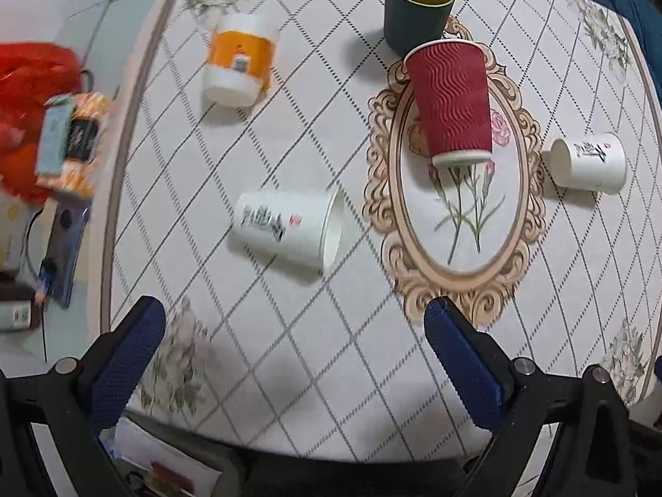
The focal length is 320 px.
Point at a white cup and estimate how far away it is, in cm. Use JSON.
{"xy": [295, 225], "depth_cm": 26.1}
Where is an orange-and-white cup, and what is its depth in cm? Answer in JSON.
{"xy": [243, 46], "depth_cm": 29.6}
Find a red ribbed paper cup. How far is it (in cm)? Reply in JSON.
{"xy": [447, 72], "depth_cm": 24.6}
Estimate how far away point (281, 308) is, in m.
0.318
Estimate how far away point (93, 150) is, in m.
0.360
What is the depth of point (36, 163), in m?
0.339
